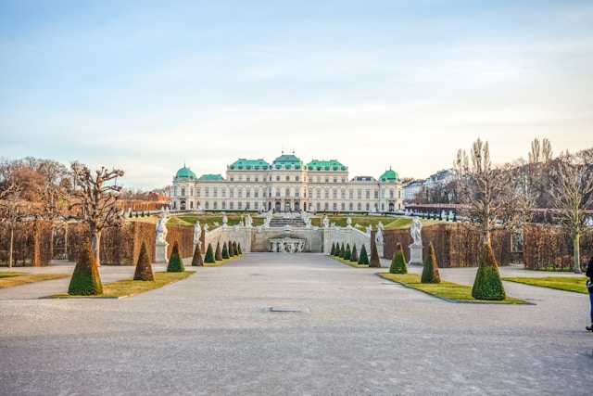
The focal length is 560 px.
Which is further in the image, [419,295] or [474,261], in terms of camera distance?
[474,261]

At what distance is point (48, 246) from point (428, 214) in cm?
4174

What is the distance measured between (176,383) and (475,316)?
6.08m

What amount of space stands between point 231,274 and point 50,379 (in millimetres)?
15218

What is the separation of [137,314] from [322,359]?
4476 millimetres

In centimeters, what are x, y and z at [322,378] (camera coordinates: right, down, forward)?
(26, 179, 556)

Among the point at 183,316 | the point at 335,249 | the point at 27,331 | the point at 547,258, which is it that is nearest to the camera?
the point at 27,331

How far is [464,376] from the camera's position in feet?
18.9

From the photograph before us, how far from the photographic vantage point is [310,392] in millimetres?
5074

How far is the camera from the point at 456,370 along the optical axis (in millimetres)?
5965

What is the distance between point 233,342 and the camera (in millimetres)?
7281

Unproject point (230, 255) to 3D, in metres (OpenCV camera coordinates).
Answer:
(-4.49, 3.90, 37.97)

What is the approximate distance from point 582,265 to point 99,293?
20618mm

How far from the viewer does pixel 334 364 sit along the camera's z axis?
6148 mm

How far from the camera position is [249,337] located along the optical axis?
7.68m

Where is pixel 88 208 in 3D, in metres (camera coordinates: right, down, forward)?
(-9.06, 0.44, 24.39)

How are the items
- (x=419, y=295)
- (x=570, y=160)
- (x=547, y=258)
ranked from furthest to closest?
(x=570, y=160)
(x=547, y=258)
(x=419, y=295)

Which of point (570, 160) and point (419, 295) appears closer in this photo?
point (419, 295)

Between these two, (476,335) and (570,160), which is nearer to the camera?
(476,335)

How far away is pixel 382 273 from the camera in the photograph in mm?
21234

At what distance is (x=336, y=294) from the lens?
1341 centimetres

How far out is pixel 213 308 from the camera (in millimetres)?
10617

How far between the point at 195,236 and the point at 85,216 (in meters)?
9.71
